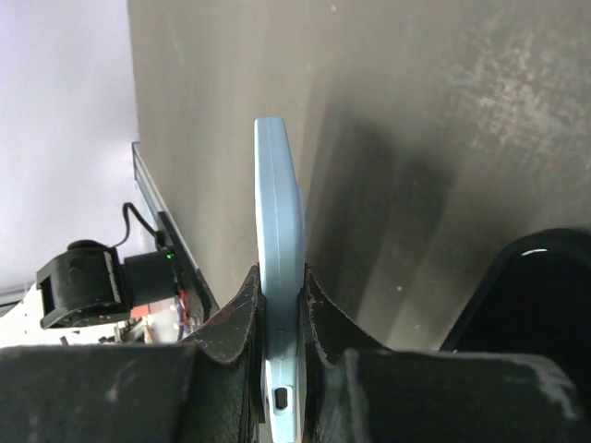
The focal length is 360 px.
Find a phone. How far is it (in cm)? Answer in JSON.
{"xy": [540, 295], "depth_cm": 8.7}
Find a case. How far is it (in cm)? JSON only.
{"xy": [277, 212], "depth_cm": 9.7}
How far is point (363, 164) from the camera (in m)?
0.149
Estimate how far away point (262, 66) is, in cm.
20.5
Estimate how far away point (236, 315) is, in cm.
9.3
